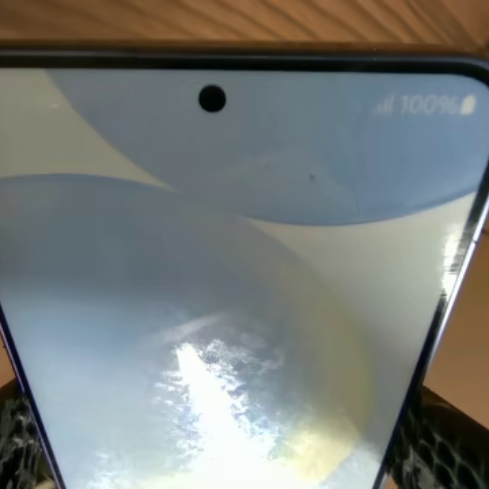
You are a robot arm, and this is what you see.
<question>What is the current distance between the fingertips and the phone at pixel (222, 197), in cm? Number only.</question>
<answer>5.2</answer>
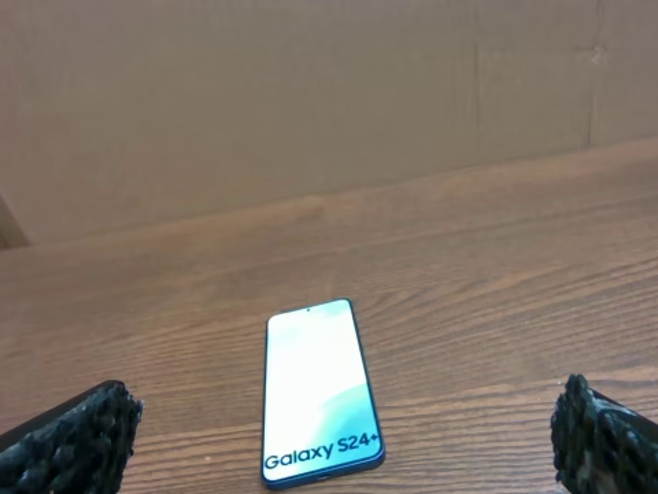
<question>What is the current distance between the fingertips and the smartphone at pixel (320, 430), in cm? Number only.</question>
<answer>20.5</answer>
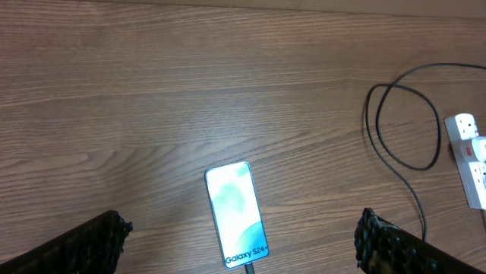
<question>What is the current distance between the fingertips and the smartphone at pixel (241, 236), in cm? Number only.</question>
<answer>32.5</answer>
